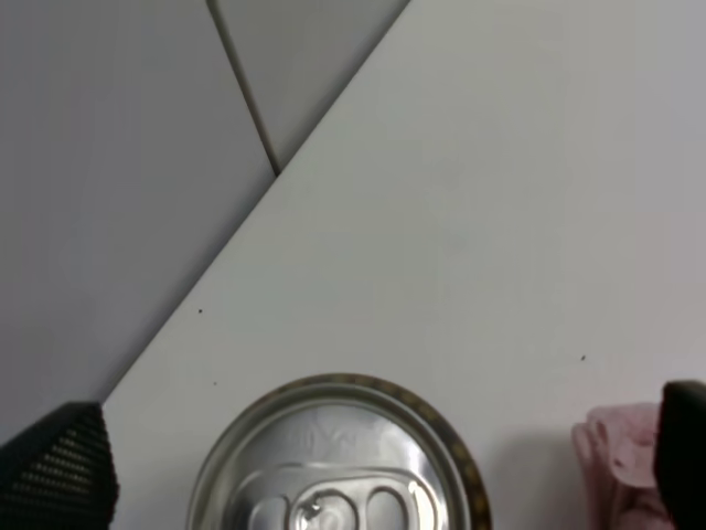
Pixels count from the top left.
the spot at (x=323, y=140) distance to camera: 11.1 inches
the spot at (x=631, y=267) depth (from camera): 9.8 inches
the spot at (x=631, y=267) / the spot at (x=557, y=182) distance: 1.7 inches
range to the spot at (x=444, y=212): 10.4 inches
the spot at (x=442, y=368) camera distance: 9.4 inches
